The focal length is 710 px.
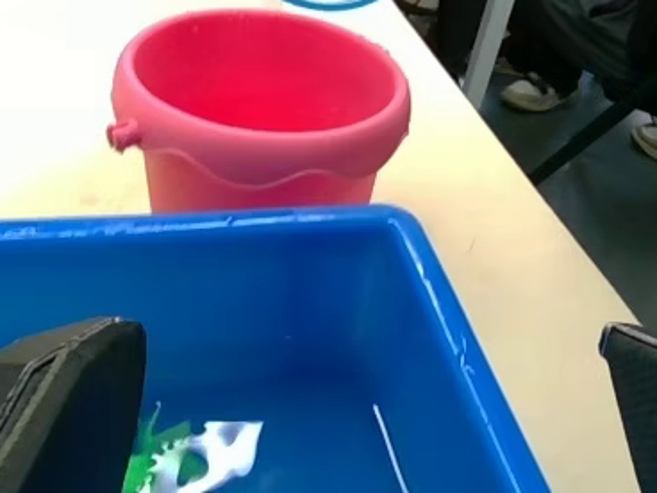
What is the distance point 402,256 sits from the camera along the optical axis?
0.220 metres

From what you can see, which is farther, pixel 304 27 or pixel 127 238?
pixel 304 27

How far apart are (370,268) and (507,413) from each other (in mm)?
75

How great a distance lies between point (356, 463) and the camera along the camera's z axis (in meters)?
0.230

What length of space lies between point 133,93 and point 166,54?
0.044 m

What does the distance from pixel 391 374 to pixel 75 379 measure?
17.0 centimetres

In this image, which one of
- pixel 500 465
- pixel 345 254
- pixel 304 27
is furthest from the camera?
pixel 304 27

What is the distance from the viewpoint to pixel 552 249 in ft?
1.227

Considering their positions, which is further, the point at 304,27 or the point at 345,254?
the point at 304,27

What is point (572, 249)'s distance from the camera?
377 millimetres

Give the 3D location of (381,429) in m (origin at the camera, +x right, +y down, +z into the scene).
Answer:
(0.018, 0.064, 0.240)

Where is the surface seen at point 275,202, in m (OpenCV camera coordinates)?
(-0.019, -0.015, 0.254)

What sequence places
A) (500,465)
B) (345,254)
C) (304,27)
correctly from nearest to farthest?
(500,465)
(345,254)
(304,27)

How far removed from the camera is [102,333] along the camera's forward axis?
8.3 centimetres

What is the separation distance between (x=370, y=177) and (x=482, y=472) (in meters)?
0.136

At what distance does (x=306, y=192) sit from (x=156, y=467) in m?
0.107

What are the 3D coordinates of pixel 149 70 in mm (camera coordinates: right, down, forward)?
(-73, -71, 293)

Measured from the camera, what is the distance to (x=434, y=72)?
533 millimetres

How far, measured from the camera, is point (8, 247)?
204 mm

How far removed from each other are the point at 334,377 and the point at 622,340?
166mm

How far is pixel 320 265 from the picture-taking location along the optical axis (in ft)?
0.753

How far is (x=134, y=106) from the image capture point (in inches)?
10.32
